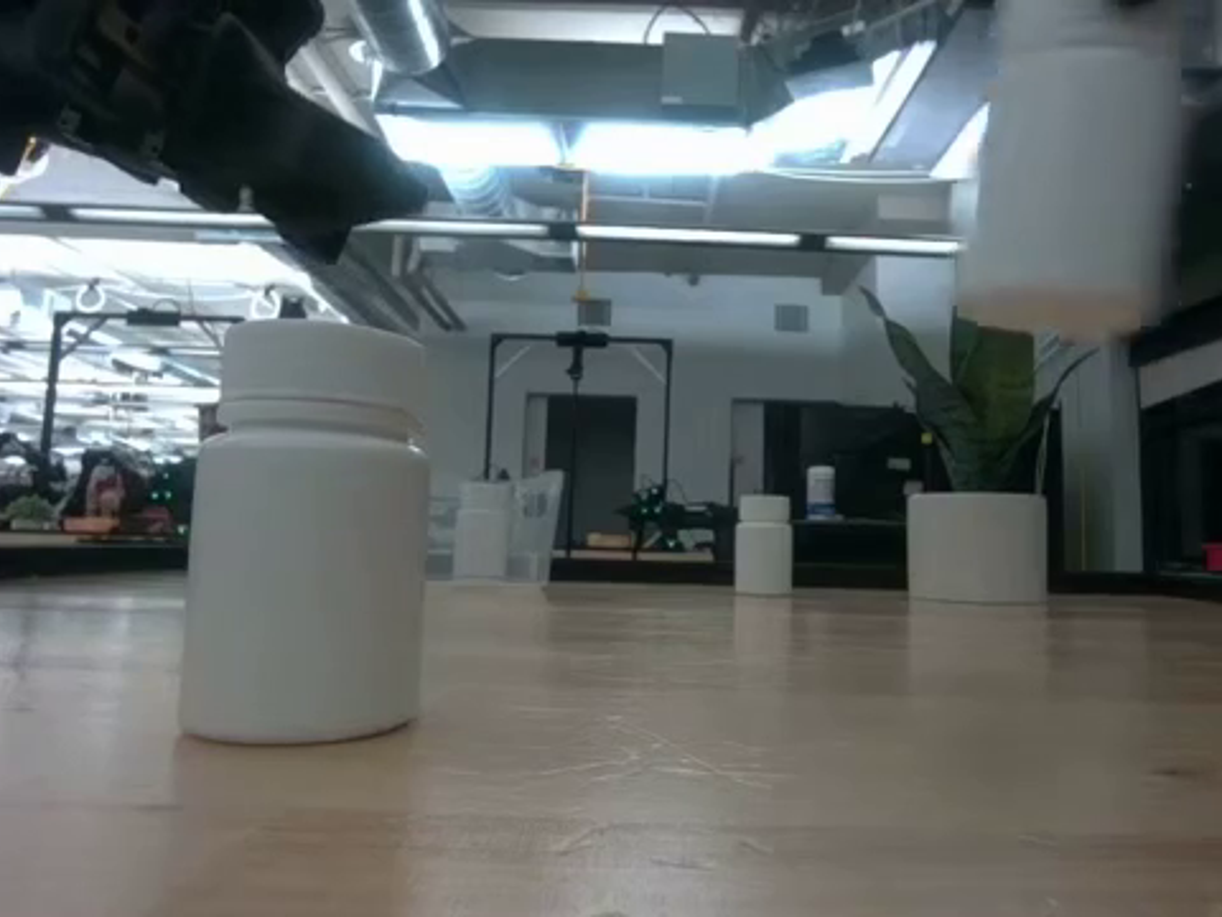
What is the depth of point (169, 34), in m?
0.316
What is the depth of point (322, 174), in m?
0.332
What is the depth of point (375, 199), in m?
0.371
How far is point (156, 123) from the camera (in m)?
0.342
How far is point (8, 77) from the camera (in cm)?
35.3
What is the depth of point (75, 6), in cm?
27.2
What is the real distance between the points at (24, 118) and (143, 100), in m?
0.071
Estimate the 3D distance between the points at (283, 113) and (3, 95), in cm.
13.7
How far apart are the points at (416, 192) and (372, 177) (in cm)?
3.3
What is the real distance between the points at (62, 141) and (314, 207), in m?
0.112
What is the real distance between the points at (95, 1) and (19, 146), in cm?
17.0
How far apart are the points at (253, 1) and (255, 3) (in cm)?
0.2
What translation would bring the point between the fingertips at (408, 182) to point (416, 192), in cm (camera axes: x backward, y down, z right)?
-1.5, -0.1, -0.1
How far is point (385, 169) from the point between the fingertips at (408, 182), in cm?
1.9
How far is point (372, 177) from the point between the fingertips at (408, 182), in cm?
1.9
